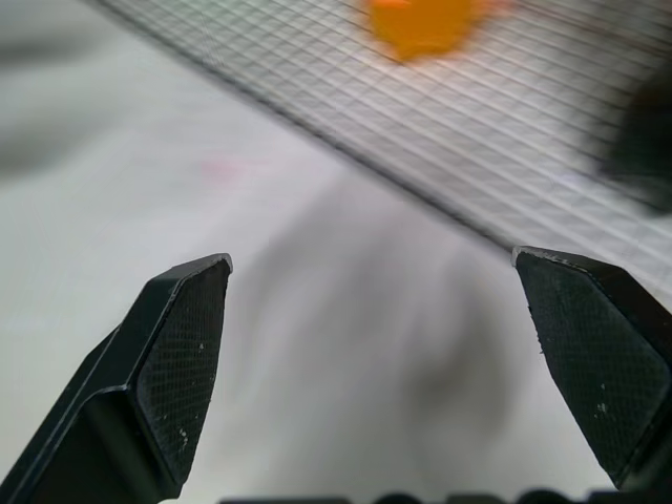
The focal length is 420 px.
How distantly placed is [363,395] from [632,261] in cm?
11.6

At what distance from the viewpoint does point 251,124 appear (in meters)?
0.208

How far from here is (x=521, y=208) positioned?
175mm

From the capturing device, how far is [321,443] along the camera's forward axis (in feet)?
0.420

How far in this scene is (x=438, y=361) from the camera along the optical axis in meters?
0.140

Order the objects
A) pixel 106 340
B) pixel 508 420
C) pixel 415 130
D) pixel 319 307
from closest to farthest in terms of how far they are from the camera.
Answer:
pixel 106 340 → pixel 508 420 → pixel 319 307 → pixel 415 130

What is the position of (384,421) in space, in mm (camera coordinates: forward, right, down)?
(131, 17, 54)

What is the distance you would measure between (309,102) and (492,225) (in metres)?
0.112

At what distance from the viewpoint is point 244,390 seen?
0.448 feet

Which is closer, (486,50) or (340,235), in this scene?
(340,235)

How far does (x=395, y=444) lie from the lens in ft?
0.417

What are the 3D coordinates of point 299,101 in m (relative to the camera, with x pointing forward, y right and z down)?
(0.216, -0.016, -0.078)

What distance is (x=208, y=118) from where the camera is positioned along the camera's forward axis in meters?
0.211

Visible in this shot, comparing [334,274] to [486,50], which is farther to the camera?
[486,50]

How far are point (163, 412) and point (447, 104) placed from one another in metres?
0.195

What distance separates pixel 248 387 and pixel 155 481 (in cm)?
7.1

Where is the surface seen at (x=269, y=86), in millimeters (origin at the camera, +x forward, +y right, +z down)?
(223, -33, -89)

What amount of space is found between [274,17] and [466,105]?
0.137 meters

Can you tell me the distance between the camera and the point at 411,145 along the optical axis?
197mm

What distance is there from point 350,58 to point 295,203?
0.340 feet

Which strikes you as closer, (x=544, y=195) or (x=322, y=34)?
(x=544, y=195)

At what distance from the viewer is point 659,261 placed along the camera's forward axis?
0.516 ft

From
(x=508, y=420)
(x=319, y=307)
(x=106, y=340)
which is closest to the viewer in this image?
(x=106, y=340)
